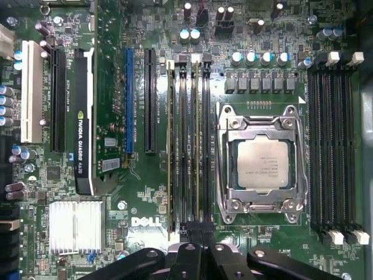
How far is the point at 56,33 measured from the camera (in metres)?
0.207

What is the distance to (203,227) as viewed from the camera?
0.144 m

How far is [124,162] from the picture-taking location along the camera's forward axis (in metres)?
0.190

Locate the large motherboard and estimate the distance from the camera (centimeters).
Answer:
(134, 199), 20.2 centimeters

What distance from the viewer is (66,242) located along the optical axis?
7.56 inches

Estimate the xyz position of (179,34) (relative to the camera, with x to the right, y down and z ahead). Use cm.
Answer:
(-0.6, -9.7, 20.6)

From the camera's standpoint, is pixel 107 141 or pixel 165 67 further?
pixel 165 67

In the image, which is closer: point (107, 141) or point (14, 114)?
point (107, 141)

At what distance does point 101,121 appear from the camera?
0.462ft

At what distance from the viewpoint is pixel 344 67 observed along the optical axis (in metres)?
0.191

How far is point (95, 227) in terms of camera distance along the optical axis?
19.4 cm

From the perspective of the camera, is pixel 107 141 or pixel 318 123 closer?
pixel 107 141

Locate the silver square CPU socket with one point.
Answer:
[262, 163]

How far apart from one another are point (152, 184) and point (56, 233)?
3.52 inches

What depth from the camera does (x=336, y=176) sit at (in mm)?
198

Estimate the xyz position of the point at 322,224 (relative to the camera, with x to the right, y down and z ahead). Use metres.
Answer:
(0.116, 0.069, 0.195)

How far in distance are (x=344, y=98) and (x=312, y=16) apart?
3.09 inches

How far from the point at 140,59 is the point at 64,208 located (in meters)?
0.143

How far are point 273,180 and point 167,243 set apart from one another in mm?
108
